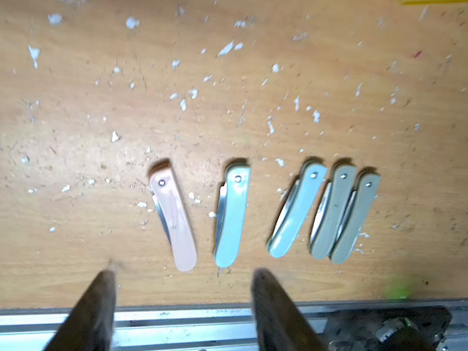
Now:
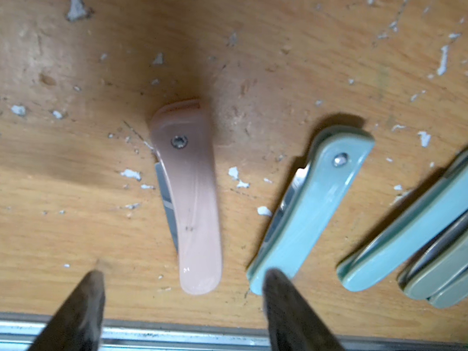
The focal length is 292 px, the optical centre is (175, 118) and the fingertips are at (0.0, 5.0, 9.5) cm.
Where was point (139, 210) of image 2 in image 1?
[148, 224]
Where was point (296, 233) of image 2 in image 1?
[229, 225]
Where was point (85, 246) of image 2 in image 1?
[122, 251]
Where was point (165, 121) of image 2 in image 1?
[155, 175]
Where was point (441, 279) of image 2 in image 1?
[328, 242]
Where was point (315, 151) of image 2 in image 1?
[226, 177]
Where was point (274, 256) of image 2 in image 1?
[222, 242]
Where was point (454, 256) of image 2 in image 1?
[326, 225]
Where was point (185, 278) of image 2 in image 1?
[179, 265]
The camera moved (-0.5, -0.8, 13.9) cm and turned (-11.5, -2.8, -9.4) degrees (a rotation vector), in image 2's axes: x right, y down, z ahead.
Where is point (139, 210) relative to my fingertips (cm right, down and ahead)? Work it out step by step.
In image 1: (148, 224)
Lens distortion: small, but non-square pixels can throw off triangulation
Estimated depth ≈ 13.0 cm
Right of the camera ≈ -1.6 cm
Down from the camera ≈ 3.9 cm
From the fingertips = (right, down, depth) - fingertips = (-1.6, 3.9, 13.0) - (0.0, 5.0, 9.5) = (-1.6, -1.1, 3.5) cm
Between the fingers? no
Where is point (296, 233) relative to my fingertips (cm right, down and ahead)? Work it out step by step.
In image 1: (229, 225)
Lens distortion: small
With the camera's turn undone = (229, 225) rotated by (11.5, 2.8, 9.4) degrees = (228, 171)
Parallax in x = 228 - 296 = -68 px
Pixels from centre = 228 - 175 = 53 px
Depth = (focal length · move right - pixels from centre · move ahead) / parallax = (292 · (-0.5) - 53 · 13.9) / (-68) = (-146 - 736.7) / (-68) = -882.7 / (-68) = 13.0 cm
Right of the camera ≈ 5.4 cm
Down from the camera ≈ 4.8 cm
From the fingertips = (right, down, depth) - fingertips = (5.4, 4.8, 13.0) - (0.0, 5.0, 9.5) = (5.4, -0.2, 3.5) cm
Between the fingers? no
